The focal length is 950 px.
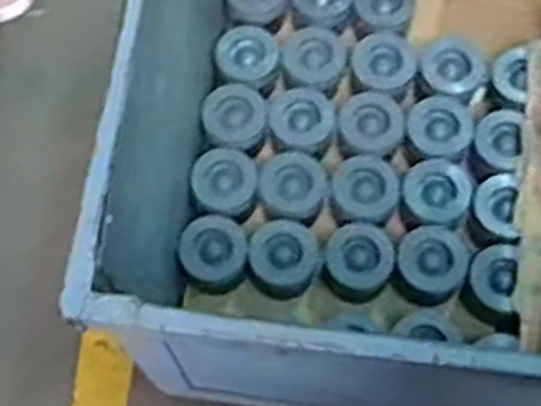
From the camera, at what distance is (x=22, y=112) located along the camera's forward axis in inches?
63.05

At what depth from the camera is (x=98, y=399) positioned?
1.419m

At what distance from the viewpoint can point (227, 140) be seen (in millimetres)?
1296

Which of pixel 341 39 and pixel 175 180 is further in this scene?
pixel 341 39

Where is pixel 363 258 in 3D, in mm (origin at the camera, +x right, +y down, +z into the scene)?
(118, 70, 1227)

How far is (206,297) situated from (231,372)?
0.412ft

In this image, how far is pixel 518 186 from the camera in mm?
1250

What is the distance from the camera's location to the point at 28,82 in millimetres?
1614

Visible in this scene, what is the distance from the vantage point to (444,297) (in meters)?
1.230

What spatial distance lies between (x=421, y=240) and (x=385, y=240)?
46 millimetres

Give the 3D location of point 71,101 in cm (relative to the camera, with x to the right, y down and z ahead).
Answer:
(-35.3, -17.9, 166.2)

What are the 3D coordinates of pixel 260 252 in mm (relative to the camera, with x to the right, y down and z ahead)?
(-13, 64, 1229)

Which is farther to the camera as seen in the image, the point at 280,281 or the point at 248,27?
the point at 248,27

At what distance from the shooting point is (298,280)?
1.208 meters

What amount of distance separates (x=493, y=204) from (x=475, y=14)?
0.339m

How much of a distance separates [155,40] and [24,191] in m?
0.676

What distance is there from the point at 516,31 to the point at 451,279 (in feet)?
1.427

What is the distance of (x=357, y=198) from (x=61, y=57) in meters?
0.674

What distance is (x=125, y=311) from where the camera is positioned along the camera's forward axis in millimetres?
804

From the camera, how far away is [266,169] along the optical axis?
4.288ft
